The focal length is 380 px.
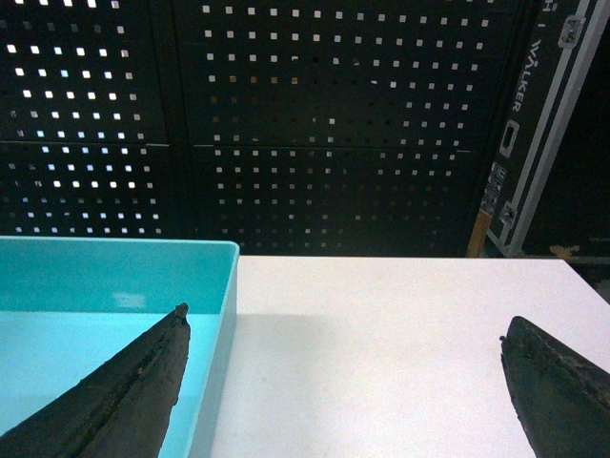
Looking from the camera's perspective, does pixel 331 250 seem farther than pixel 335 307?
Yes

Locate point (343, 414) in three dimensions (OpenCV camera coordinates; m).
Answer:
(0.030, 0.166, 0.354)

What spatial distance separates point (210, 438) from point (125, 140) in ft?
2.032

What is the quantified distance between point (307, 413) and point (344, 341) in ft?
0.326

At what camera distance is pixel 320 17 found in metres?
0.643

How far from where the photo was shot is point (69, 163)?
0.752 meters

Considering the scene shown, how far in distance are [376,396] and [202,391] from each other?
185 millimetres

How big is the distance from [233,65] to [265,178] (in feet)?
0.731

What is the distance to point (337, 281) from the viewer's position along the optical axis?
51.8 centimetres

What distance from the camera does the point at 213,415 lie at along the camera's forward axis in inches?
12.50

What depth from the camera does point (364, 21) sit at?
0.650 metres

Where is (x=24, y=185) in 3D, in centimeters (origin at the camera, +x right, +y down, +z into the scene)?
(-58.4, -10.4, 77.1)

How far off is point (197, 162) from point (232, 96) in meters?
0.150

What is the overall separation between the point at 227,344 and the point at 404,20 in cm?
60.6

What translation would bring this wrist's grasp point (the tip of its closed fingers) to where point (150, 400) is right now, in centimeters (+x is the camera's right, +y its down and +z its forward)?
(-4.3, 1.2, -2.1)

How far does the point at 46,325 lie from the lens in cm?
42.7

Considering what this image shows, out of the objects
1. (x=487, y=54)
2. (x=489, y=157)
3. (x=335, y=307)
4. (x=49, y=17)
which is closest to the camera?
(x=335, y=307)

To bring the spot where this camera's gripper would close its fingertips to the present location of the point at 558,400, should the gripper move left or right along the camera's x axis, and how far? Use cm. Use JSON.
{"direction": "right", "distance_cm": 4.2}

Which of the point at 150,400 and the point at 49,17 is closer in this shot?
the point at 150,400

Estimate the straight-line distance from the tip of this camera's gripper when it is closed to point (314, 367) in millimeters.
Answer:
317

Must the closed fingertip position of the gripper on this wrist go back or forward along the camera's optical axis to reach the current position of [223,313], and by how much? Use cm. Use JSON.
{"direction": "forward", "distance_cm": 22.6}

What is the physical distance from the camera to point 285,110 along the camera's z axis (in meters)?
0.721

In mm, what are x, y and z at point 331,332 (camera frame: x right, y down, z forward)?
(22, 111, 440)

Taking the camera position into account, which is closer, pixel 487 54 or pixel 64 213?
pixel 487 54

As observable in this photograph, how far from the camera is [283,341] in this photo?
1.391 ft

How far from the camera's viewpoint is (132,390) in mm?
72

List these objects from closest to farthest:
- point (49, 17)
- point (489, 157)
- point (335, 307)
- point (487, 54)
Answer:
point (335, 307)
point (49, 17)
point (487, 54)
point (489, 157)
